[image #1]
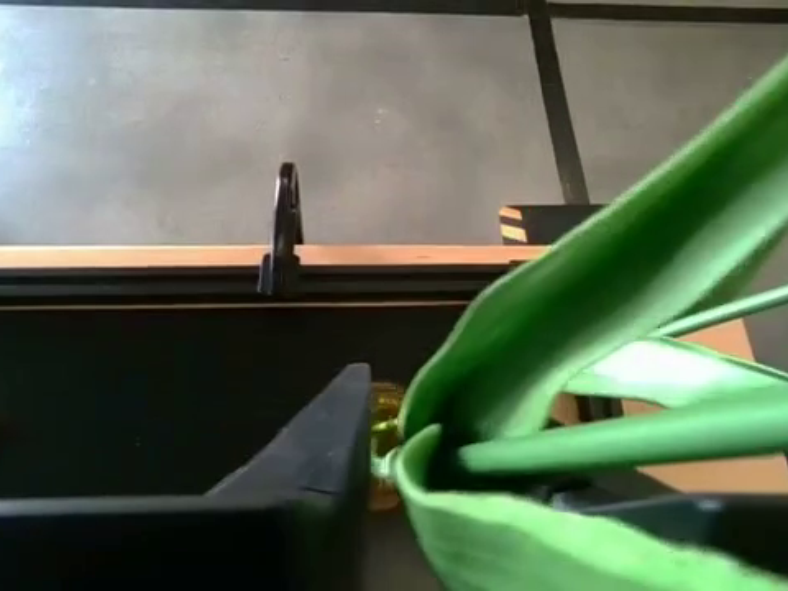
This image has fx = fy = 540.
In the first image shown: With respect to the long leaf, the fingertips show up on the left side of the frame.
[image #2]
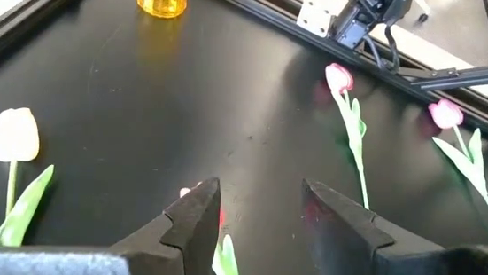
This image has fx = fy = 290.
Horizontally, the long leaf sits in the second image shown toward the left.
